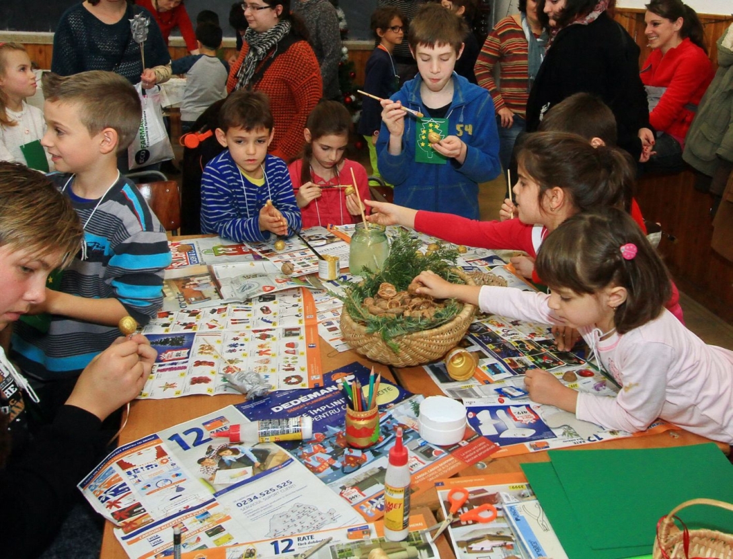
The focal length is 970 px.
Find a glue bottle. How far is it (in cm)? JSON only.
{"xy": [397, 493], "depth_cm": 161.3}
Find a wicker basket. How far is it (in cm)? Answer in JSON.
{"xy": [408, 342], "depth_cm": 198.5}
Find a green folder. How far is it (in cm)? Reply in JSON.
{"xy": [567, 518], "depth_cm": 167.8}
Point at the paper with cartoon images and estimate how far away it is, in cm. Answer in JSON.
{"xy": [235, 346], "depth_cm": 215.5}
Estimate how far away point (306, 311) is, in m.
2.314
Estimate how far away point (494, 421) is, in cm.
191.7
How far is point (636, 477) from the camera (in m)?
1.763
